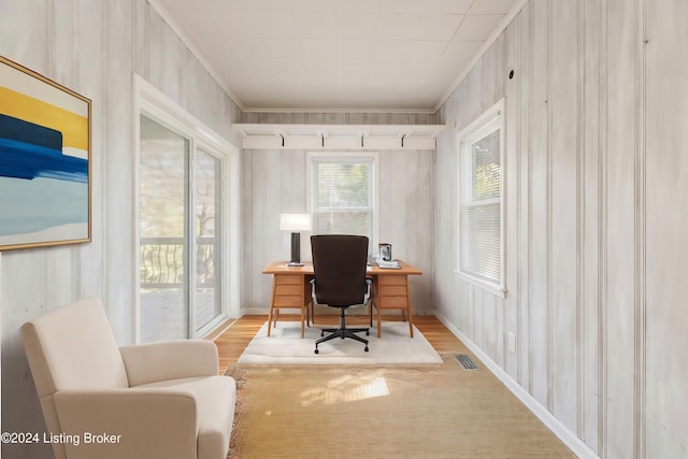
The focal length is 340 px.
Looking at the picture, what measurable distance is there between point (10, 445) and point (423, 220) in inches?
159

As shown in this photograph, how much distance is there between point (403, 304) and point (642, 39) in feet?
9.07

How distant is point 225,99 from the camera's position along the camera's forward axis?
3.78m

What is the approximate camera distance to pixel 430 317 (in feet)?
14.4

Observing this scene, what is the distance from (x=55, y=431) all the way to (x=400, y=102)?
4.18 meters

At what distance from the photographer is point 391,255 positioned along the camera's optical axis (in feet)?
14.3

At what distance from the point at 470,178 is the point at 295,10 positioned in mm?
2176

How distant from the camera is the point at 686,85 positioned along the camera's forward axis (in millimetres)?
1192

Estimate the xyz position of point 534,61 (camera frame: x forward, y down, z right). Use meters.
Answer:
(2.13, -1.06, 1.20)

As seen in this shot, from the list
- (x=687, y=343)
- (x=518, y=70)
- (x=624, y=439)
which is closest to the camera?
(x=687, y=343)

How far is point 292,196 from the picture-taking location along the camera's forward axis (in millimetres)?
4441

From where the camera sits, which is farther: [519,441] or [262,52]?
[262,52]

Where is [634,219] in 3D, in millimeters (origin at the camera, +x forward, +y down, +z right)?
(1397, -40, 1203)

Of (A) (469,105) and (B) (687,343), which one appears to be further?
(A) (469,105)

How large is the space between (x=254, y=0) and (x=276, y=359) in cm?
279

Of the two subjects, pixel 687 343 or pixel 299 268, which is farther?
pixel 299 268

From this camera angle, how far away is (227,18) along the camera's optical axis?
248cm

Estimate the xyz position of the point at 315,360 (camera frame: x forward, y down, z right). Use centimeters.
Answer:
(298, 116, -25)

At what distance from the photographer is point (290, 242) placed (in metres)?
4.32

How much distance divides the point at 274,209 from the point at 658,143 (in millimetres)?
3784

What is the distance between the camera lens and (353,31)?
2.64 metres

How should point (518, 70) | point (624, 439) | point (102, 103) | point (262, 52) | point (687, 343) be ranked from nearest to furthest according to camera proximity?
point (687, 343)
point (624, 439)
point (102, 103)
point (518, 70)
point (262, 52)

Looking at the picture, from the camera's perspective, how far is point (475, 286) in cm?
313
